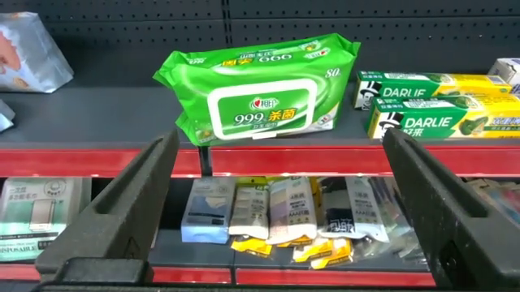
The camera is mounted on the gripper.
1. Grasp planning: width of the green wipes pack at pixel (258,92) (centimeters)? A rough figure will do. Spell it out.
Eleven centimetres.
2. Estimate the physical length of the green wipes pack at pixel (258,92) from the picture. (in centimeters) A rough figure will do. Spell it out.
Nineteen centimetres.
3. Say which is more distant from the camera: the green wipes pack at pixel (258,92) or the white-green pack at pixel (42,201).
The white-green pack.
